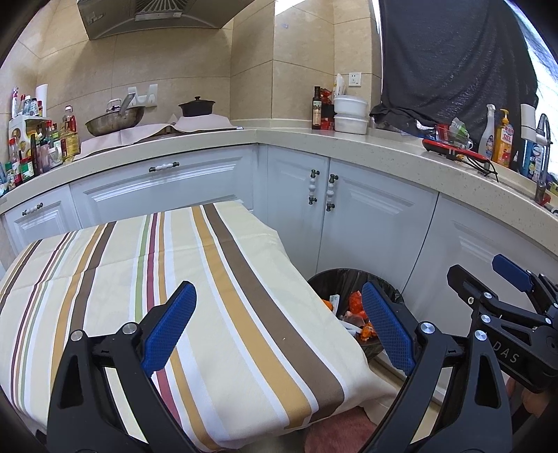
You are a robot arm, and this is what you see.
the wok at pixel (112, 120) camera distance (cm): 61
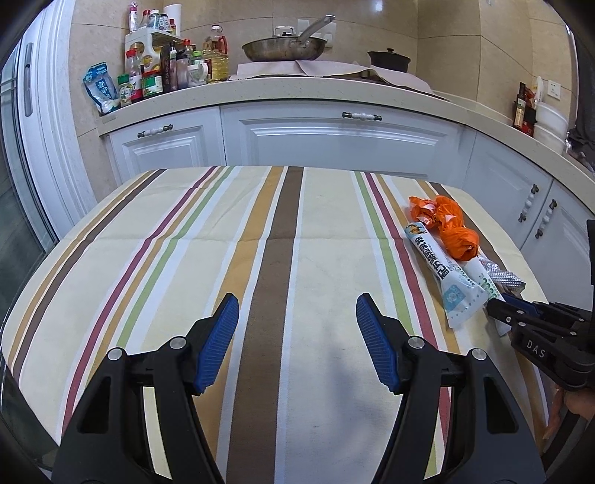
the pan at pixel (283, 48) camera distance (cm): 56
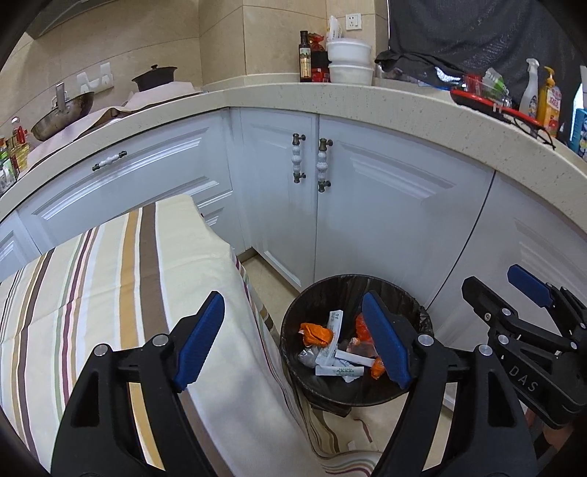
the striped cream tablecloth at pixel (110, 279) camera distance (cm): 23
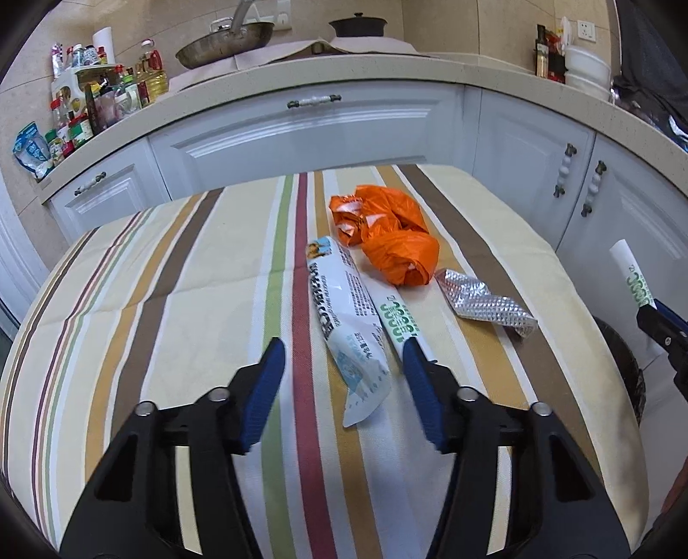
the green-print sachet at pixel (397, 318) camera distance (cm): 16
